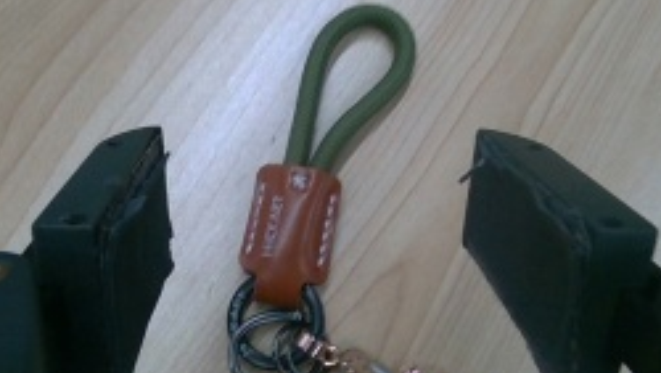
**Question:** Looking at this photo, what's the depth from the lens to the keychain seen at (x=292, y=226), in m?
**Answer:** That's 0.165m.

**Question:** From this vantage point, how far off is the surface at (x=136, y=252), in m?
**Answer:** Somewhere near 0.086m.

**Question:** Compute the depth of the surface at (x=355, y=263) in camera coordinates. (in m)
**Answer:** About 0.175m.

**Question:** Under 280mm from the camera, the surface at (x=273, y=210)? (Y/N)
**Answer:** Y

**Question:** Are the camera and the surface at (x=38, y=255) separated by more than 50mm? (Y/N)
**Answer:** Y

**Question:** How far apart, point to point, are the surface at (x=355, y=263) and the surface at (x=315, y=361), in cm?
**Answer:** Around 3.2cm.

